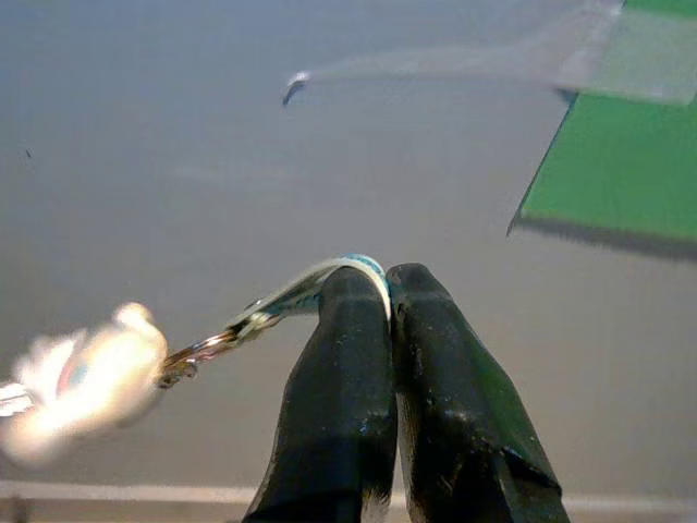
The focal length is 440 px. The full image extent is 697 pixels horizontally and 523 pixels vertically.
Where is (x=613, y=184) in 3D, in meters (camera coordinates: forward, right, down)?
(0.325, 0.197, -0.055)

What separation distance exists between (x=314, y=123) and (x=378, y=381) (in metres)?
0.255

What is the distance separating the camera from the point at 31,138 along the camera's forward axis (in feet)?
0.967

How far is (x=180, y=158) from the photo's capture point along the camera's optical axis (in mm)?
307

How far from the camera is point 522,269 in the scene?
0.382m

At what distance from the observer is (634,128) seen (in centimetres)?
29.4

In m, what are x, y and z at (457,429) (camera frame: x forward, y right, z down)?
(0.058, 0.014, 0.022)

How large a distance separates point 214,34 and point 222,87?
0.031 meters

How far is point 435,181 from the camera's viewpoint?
32.3cm

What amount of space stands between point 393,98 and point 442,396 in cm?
25.3

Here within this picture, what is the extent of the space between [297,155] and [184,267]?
0.145 metres

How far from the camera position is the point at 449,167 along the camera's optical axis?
12.40 inches

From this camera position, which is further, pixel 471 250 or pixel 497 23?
pixel 471 250

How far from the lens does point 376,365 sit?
63 millimetres

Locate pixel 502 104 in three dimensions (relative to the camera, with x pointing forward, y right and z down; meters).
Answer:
(0.285, 0.101, -0.100)

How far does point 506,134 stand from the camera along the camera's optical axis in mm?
299

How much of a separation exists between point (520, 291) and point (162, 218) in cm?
31.2

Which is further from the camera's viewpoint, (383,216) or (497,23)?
(383,216)

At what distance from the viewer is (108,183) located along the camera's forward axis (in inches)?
12.56

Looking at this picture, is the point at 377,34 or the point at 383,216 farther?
the point at 383,216

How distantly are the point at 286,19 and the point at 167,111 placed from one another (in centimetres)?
9.9
